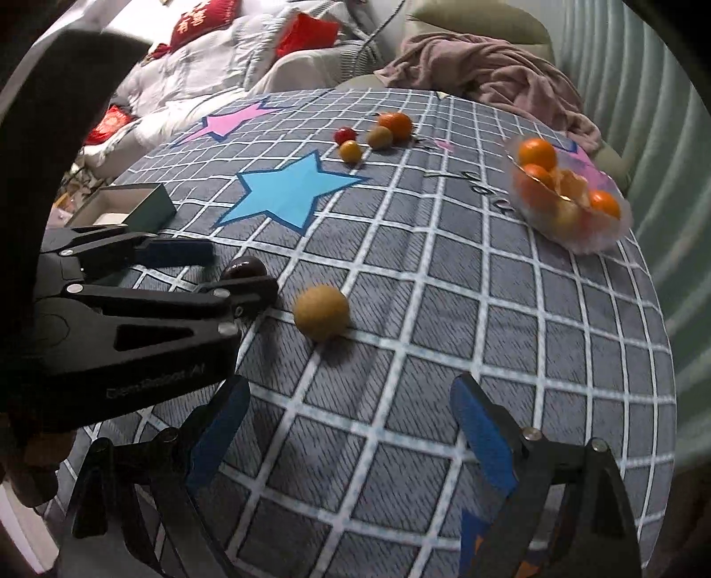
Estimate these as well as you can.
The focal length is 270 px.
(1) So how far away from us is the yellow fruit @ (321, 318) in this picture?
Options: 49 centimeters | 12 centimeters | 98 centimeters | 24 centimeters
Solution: 12 centimeters
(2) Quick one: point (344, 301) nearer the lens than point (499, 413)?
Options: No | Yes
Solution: No
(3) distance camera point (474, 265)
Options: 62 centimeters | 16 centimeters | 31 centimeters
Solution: 16 centimeters
